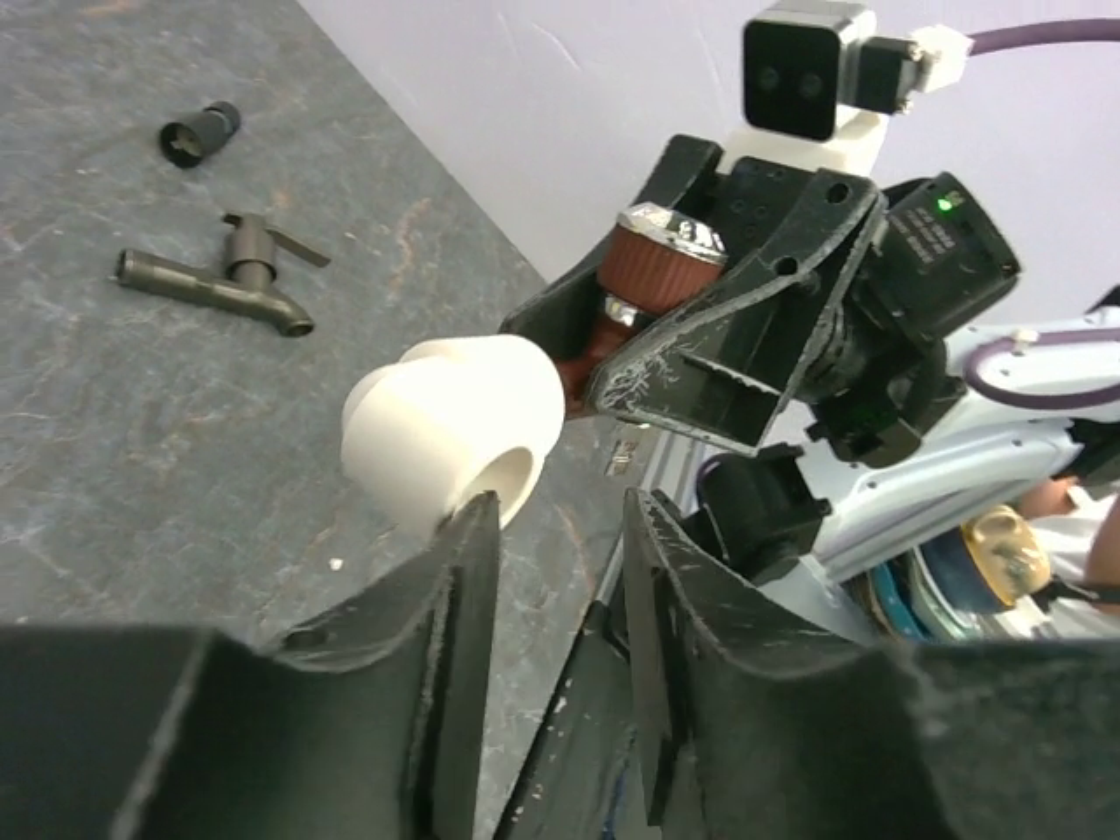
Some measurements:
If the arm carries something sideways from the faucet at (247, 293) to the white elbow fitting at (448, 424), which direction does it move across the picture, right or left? Right.
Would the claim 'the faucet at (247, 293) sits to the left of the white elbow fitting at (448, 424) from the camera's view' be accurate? Yes.
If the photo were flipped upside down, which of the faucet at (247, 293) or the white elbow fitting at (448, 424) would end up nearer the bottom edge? The faucet.
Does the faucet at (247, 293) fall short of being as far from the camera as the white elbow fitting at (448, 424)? No.
